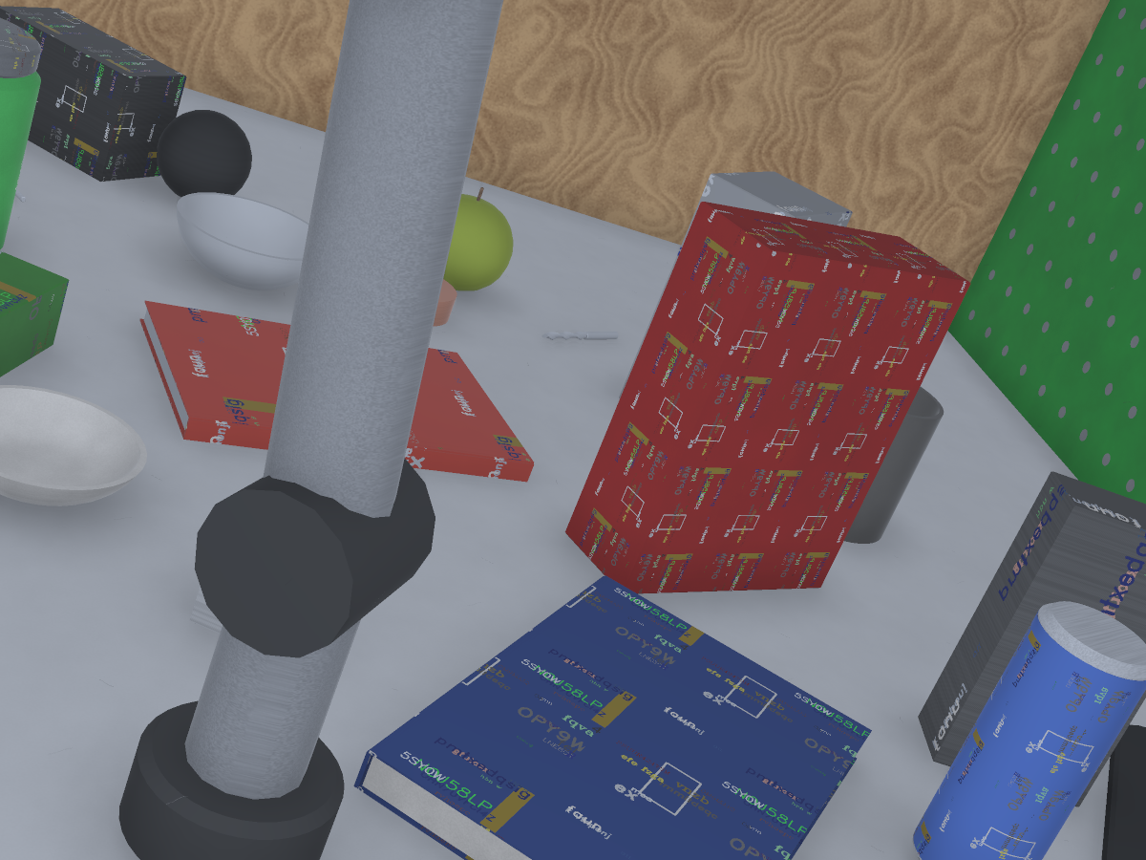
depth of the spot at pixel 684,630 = 78.0 cm
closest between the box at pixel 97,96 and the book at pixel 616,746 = The book
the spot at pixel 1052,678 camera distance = 64.9 cm
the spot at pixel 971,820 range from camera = 67.8 cm
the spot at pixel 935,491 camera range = 114.4 cm
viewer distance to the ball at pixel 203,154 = 108.6 cm
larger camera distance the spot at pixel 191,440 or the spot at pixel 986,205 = The spot at pixel 986,205
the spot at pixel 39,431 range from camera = 75.0 cm
